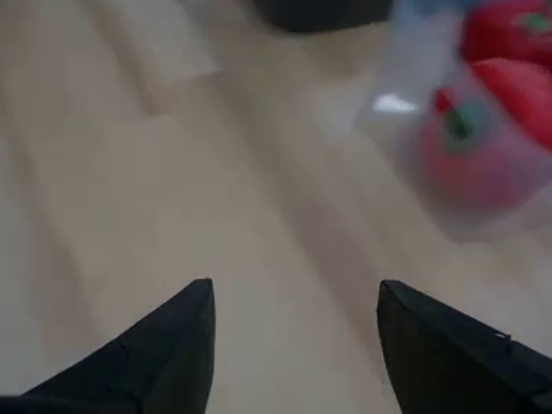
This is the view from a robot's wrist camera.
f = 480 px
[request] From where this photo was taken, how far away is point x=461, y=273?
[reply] about 26.8 centimeters
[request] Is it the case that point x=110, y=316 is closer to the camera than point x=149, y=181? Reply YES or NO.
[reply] YES
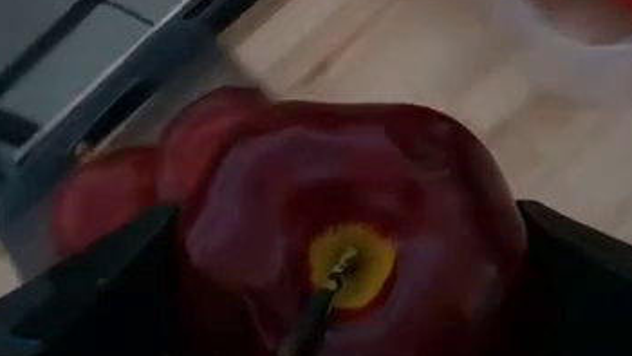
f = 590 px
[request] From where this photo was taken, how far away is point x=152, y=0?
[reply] about 150.1 centimeters
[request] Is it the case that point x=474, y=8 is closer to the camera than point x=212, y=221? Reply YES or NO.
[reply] NO
